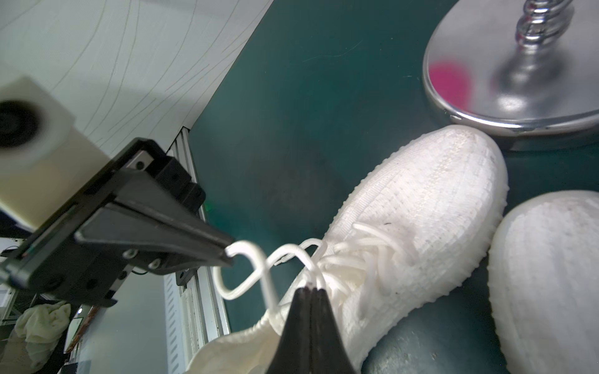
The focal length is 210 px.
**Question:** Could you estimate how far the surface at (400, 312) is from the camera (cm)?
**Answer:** About 12.1 centimetres from the camera.

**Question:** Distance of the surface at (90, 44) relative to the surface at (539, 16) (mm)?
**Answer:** Estimated: 679 millimetres.

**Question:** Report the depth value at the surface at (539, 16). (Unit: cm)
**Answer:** Approximately 13.2 centimetres.

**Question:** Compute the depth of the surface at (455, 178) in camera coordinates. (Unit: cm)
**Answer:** Looks like 13.1 centimetres.

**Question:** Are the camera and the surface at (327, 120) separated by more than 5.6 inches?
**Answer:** yes

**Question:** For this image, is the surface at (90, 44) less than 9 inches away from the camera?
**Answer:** no

